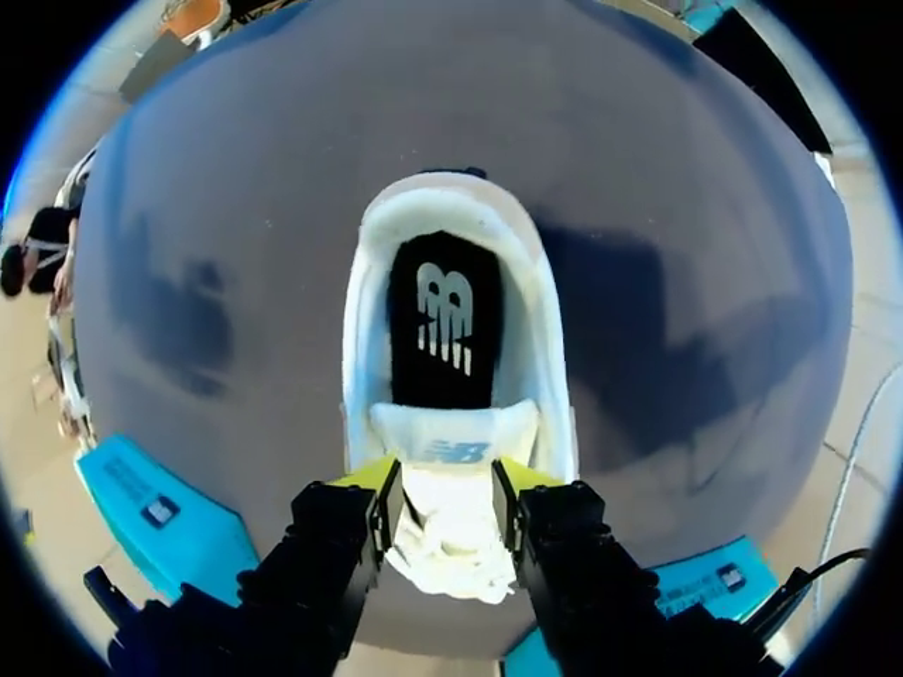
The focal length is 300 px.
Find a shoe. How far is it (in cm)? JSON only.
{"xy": [456, 380], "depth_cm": 15.9}
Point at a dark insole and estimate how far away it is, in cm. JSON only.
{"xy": [443, 302], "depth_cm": 15.0}
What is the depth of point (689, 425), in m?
0.19
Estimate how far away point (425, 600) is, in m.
0.26
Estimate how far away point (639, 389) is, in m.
0.19
